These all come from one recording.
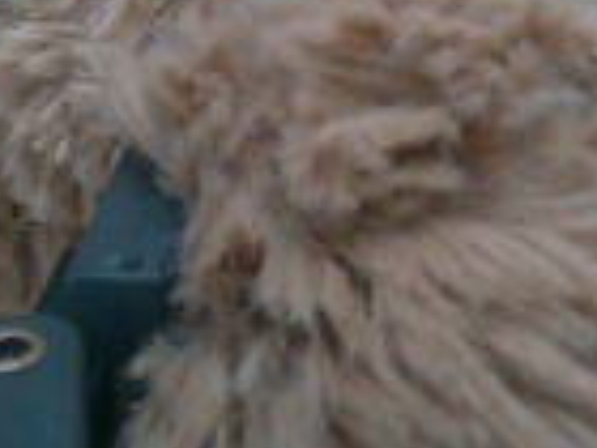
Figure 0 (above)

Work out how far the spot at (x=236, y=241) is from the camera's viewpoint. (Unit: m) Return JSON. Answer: {"answer_m": 0.073}
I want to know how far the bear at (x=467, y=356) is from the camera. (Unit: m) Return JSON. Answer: {"answer_m": 0.066}
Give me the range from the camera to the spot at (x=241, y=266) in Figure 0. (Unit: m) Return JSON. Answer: {"answer_m": 0.073}
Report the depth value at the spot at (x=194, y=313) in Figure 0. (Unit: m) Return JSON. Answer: {"answer_m": 0.075}
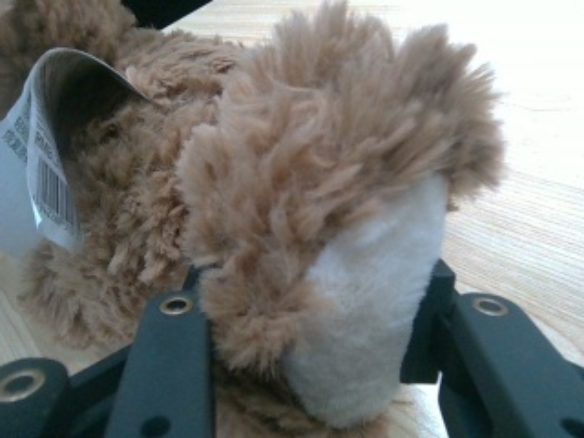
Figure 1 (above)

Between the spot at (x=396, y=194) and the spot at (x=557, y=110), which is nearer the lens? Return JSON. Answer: {"answer": "spot at (x=396, y=194)"}
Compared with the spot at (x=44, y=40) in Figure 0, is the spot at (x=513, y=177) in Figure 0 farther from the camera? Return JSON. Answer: {"answer": false}
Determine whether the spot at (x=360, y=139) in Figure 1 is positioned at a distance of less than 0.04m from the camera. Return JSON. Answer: {"answer": false}
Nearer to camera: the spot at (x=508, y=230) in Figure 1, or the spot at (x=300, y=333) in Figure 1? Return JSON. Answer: {"answer": "spot at (x=300, y=333) in Figure 1"}
